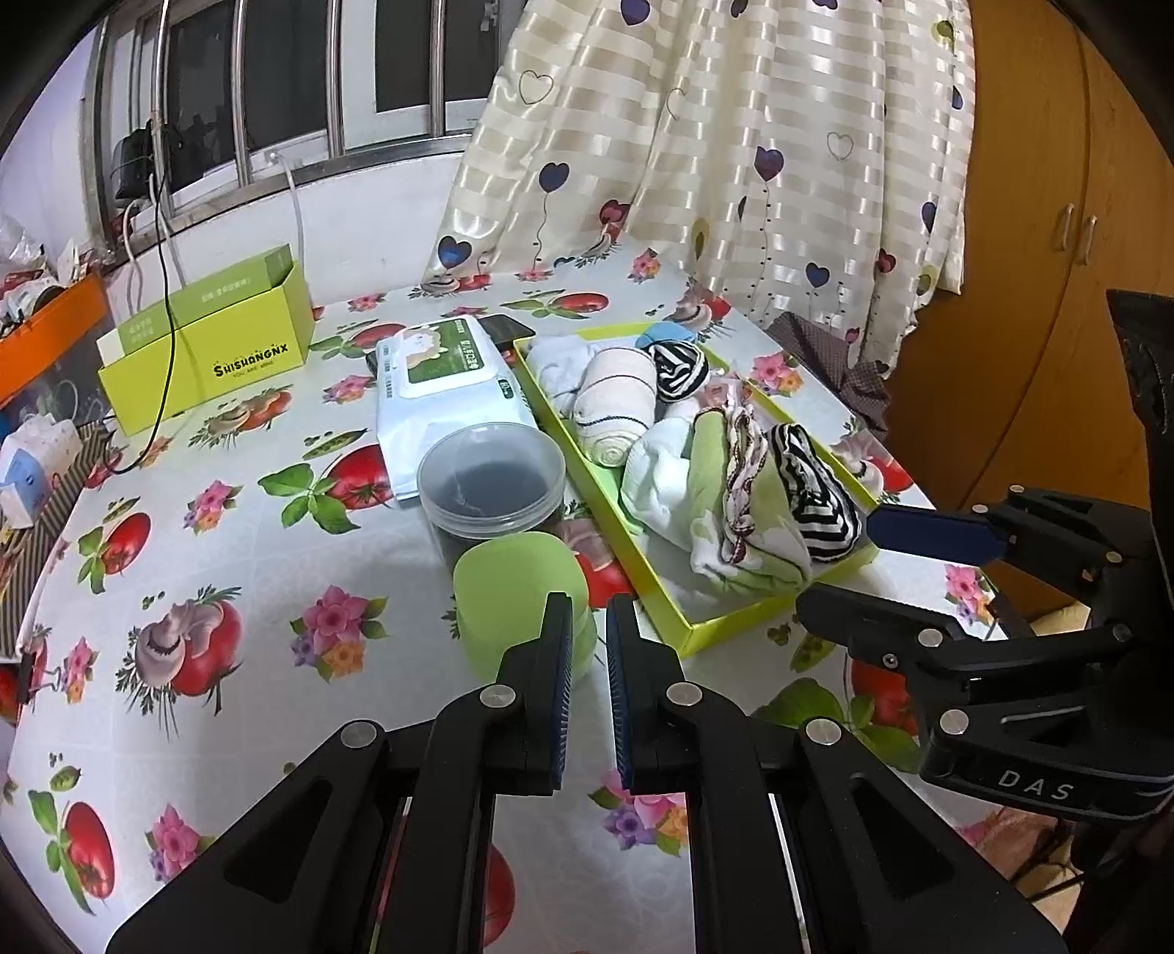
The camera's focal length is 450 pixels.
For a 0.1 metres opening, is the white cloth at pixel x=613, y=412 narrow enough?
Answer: Yes.
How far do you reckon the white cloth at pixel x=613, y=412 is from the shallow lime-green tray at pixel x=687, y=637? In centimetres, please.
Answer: 12.9 centimetres.
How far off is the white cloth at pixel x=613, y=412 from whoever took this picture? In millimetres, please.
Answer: 249 millimetres.
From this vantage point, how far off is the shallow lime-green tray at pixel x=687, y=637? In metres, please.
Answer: 0.183 metres.
